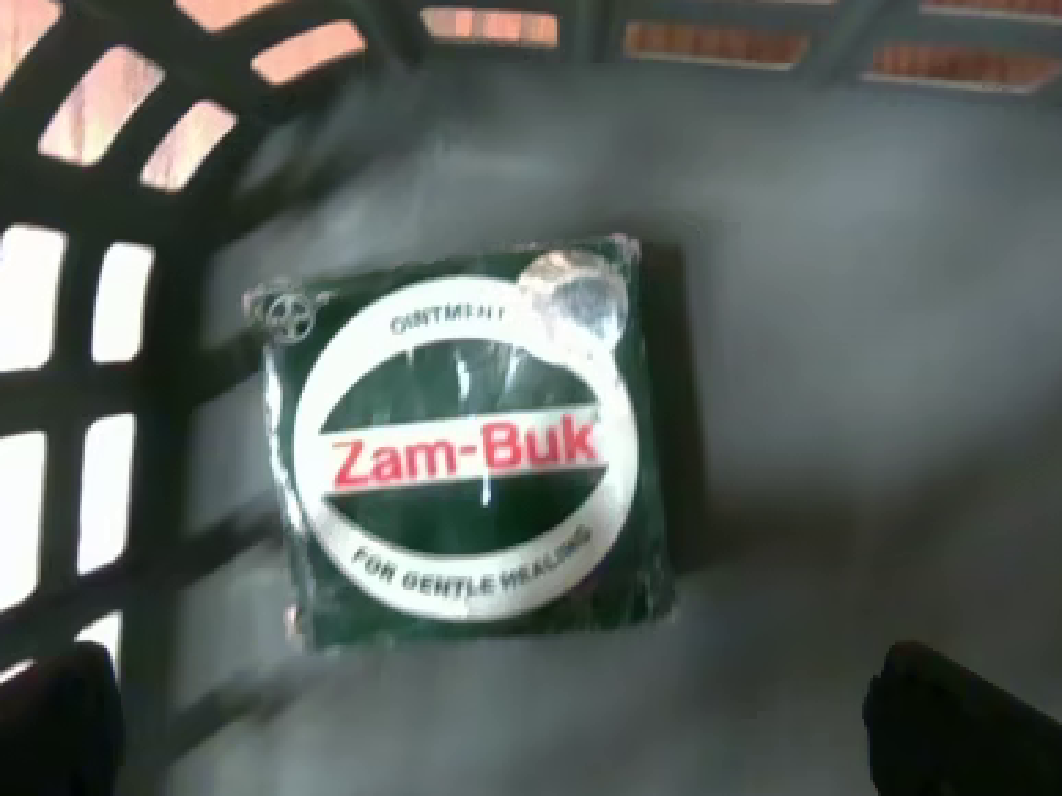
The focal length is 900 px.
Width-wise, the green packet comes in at 6.2 cm.
